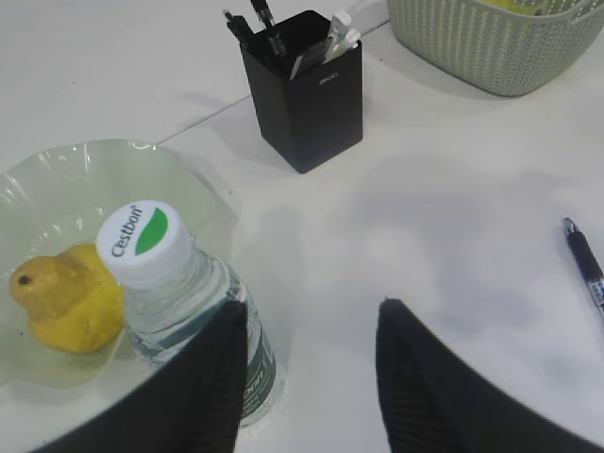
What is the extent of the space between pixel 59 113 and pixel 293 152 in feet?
0.982

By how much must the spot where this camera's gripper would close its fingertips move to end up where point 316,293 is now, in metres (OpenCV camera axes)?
(0.008, 0.031, 0.230)

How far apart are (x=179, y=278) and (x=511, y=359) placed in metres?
0.231

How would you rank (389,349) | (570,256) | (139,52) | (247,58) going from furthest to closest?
(139,52)
(247,58)
(570,256)
(389,349)

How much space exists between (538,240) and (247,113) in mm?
302

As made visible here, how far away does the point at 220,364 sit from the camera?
90 mm

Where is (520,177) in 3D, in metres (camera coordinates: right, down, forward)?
(0.185, -0.028, 0.397)

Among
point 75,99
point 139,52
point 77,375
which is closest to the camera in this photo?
point 77,375

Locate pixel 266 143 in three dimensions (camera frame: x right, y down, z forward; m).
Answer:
(-0.036, -0.067, 0.462)

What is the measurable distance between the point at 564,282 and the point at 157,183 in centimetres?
32.3

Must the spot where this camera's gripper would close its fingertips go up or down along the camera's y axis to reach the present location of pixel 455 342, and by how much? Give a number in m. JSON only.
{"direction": "down", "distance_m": 0.057}

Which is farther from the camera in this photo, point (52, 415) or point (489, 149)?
point (489, 149)

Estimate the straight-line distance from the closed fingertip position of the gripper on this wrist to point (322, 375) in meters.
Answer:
0.207

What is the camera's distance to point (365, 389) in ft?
0.995

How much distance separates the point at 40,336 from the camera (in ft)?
1.006

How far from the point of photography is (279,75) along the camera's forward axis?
35.3 centimetres

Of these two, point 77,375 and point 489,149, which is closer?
point 77,375

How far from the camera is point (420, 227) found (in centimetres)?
37.7

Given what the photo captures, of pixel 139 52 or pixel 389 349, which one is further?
pixel 139 52

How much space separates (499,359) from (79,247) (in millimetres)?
294

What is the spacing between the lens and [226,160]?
0.453 meters

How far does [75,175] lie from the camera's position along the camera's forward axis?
0.404 metres

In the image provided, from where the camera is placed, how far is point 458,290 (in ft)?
1.114

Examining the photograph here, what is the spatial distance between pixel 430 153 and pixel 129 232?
31.8 centimetres

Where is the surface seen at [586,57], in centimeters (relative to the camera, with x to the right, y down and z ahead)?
(29.5, -16.0, 48.7)

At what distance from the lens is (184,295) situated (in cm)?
19.2

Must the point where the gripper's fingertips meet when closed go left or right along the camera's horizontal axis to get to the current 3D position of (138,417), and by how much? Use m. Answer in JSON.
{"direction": "left", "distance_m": 0.027}
